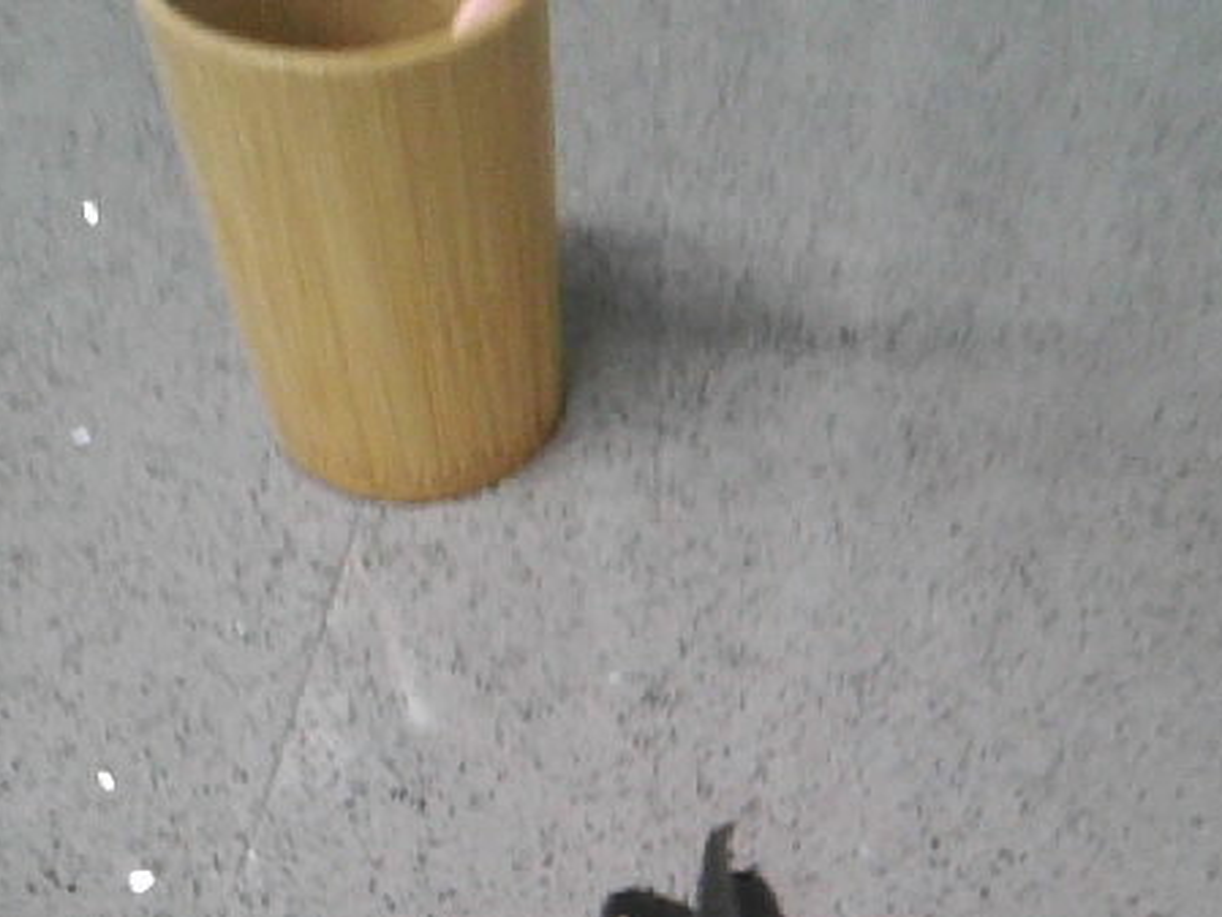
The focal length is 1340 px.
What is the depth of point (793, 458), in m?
0.362
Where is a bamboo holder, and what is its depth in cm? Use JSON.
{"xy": [368, 148], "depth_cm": 26.0}
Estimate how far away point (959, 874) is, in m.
0.296
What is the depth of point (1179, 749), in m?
0.315
